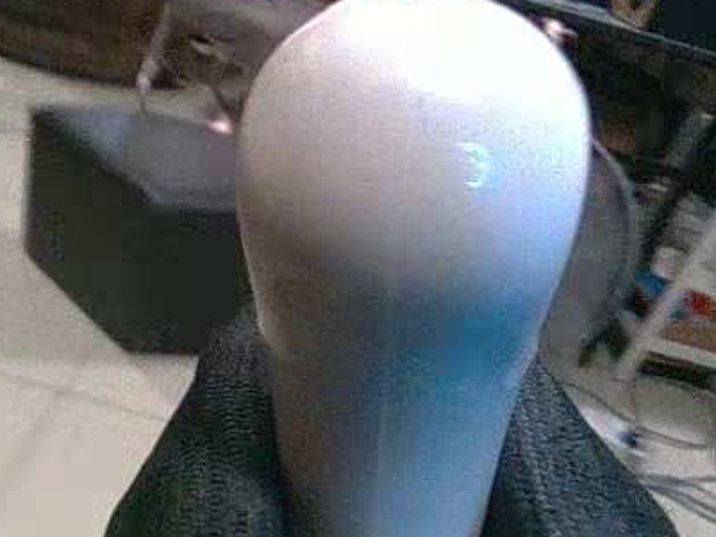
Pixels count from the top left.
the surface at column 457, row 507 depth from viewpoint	60 millimeters.
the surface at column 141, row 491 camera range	64 millimeters.
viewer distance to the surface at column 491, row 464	61 millimeters.
